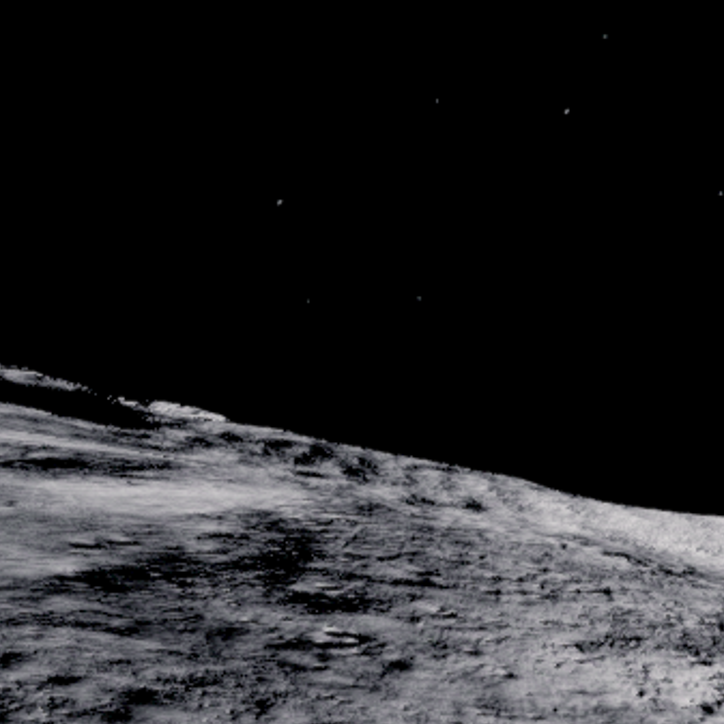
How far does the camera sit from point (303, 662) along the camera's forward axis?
13723 mm

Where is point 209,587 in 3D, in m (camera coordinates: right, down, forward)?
(-4.21, 6.29, 17.78)

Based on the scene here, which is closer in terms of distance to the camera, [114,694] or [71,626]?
[114,694]

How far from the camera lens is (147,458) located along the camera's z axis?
49.5m

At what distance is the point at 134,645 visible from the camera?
1187 centimetres

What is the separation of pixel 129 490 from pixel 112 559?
15.5m

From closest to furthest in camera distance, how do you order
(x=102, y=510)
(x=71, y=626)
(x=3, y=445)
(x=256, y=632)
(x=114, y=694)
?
(x=114, y=694)
(x=71, y=626)
(x=256, y=632)
(x=102, y=510)
(x=3, y=445)

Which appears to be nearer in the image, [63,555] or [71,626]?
[71,626]

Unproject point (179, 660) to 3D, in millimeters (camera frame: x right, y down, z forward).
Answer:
(-3409, 5626, 11797)

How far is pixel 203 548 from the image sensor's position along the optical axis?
21.9 metres

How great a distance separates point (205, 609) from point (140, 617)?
7.33 ft

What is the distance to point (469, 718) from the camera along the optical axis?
12.9 meters

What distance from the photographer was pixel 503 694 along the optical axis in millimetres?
15047

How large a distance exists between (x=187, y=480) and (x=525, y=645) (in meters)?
26.6

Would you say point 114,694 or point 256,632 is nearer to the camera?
point 114,694

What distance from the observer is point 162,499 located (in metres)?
31.1

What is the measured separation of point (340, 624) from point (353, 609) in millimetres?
1964

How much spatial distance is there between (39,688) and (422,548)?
81.3ft

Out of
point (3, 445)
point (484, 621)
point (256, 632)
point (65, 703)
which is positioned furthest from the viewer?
point (3, 445)

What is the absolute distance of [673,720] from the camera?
16278mm

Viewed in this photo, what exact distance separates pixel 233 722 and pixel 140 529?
47.0 feet

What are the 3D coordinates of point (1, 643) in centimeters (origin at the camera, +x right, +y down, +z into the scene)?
(-584, 457, 986)

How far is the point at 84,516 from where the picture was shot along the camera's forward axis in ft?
73.6
